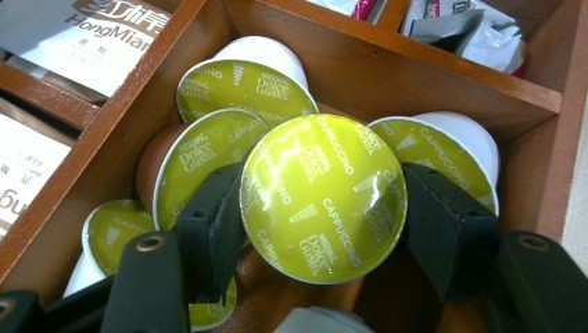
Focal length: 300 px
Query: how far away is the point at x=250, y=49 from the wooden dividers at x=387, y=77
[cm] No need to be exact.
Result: About 5 cm
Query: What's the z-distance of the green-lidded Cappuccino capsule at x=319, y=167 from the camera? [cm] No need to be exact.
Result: About 8 cm
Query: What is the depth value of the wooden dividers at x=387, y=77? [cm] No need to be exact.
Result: About 11 cm
